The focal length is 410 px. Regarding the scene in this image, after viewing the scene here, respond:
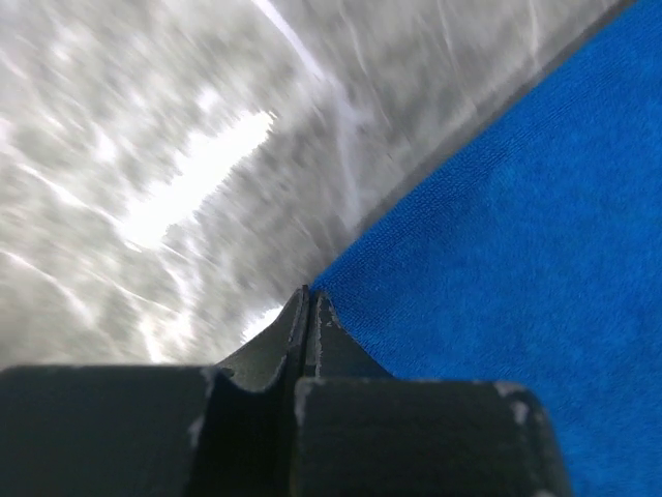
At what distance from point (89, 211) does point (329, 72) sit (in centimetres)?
9.5

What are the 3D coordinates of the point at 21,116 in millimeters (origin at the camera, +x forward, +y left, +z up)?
(129, 99, 43)

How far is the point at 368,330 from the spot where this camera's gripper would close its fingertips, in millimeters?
26

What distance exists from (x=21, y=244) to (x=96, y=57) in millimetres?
72

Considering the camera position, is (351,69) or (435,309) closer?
(351,69)

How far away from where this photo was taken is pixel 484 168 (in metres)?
0.142

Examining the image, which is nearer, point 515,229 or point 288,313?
point 288,313

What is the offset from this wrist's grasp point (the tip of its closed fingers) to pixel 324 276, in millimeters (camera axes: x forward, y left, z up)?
(2, -4, 8)

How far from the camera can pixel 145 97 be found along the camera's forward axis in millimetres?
130

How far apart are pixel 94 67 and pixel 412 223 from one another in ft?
0.380

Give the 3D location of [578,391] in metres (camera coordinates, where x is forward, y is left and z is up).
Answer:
(0.174, -0.108, -0.061)

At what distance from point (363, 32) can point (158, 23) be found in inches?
2.49

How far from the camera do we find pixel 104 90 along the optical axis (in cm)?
12.8

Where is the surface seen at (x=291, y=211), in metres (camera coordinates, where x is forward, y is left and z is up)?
(0.146, 0.014, 0.014)

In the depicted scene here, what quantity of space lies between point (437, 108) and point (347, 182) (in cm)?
3.9

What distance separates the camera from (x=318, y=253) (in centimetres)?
15.2

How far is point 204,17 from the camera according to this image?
4.84 inches

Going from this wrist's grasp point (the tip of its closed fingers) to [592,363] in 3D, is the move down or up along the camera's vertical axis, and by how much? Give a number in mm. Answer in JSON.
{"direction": "down", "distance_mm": 30}

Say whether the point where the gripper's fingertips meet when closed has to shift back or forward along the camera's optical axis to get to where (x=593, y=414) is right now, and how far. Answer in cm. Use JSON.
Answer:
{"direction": "forward", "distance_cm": 2.9}

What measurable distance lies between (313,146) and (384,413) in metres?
0.118

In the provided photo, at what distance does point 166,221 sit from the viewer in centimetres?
14.4

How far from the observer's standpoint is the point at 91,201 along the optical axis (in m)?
0.140

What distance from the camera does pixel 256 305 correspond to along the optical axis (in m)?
0.158

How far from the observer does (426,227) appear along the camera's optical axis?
0.147 meters
